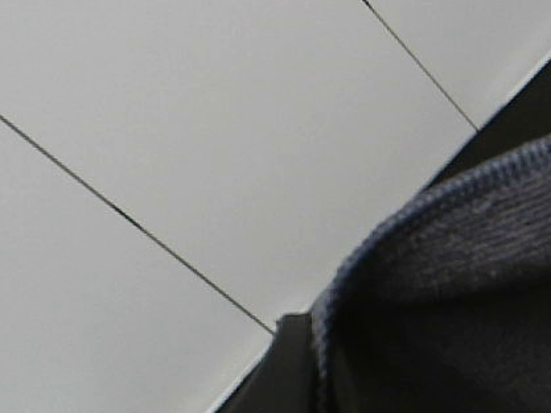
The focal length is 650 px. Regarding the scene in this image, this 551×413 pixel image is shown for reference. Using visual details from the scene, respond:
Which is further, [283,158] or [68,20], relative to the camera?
[283,158]

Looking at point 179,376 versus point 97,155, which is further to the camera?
point 179,376

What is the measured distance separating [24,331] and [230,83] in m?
0.35

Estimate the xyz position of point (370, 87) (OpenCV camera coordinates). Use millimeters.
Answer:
(110, -138, 745)

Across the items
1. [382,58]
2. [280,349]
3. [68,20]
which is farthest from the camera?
[382,58]

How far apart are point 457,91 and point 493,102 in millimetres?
54

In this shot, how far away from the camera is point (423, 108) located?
0.77m

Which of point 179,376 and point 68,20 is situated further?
point 179,376

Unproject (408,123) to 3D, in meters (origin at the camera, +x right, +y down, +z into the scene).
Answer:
(0.160, -0.100, 0.769)

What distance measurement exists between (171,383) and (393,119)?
1.353 ft

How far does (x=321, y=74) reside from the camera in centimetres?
72.6

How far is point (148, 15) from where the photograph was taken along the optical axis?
2.187 feet

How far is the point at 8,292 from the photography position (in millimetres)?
726

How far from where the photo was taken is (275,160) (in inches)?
29.18

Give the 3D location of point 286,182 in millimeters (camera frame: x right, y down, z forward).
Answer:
(12, -28, 752)

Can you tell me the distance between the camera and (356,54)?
0.73 meters

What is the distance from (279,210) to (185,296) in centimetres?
14.8

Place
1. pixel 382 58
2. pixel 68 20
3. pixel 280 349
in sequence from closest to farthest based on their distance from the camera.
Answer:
pixel 280 349 < pixel 68 20 < pixel 382 58

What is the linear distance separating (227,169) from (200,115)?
0.224ft

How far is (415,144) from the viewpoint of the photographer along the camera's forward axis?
0.78 m

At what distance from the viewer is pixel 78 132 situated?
685 millimetres

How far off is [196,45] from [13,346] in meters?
0.39

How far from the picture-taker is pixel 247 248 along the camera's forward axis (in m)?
0.77
